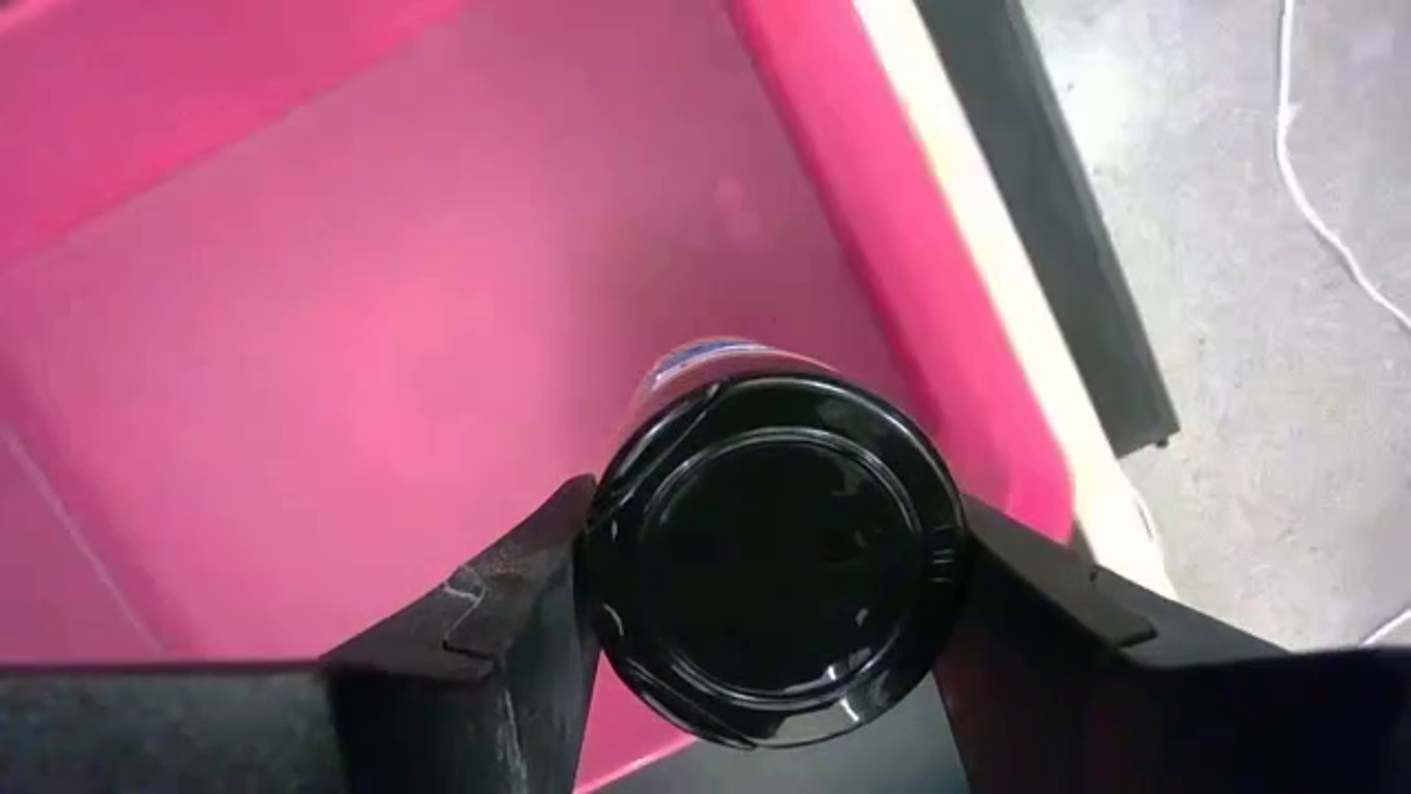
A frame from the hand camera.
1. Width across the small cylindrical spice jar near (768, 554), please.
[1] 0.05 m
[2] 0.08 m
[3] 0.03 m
[1]
